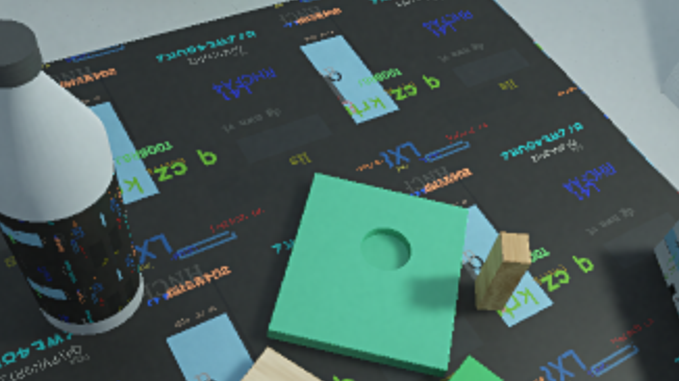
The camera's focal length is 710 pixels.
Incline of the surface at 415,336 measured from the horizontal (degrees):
0
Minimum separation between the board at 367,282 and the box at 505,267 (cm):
1.4
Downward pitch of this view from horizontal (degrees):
51
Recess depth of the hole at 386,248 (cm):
0.9
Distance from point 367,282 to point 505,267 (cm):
10.0
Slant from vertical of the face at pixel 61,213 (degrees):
0
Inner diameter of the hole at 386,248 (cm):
3.9
